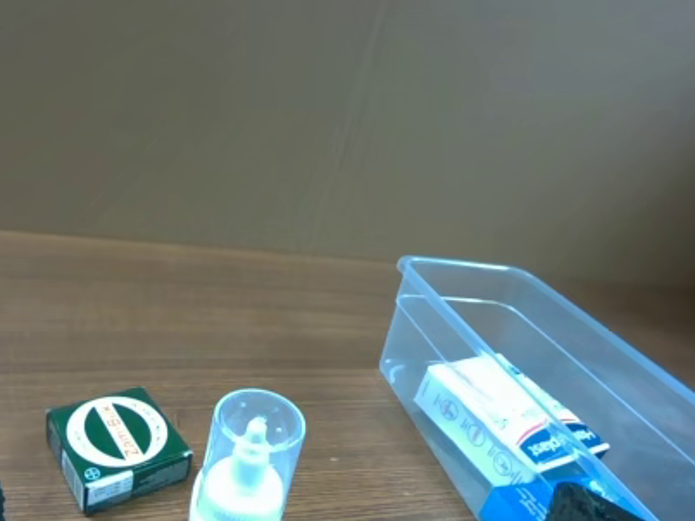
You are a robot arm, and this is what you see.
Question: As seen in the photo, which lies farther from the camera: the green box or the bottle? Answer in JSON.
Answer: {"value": "green box"}

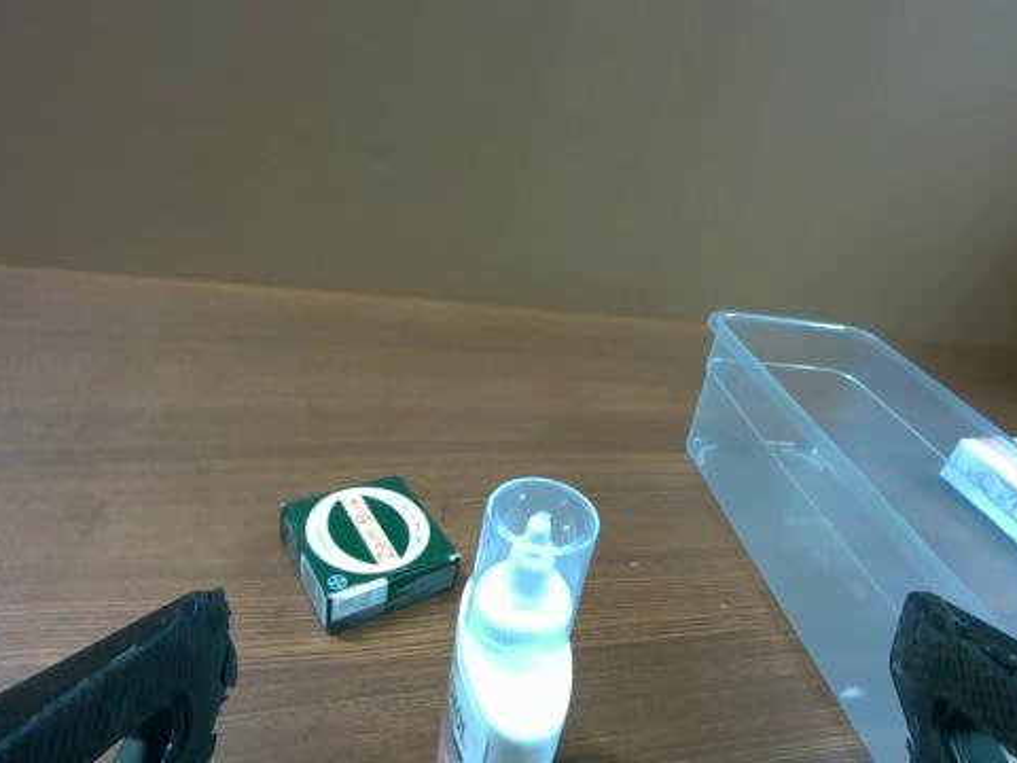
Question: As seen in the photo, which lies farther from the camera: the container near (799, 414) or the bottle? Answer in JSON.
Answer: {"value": "container"}

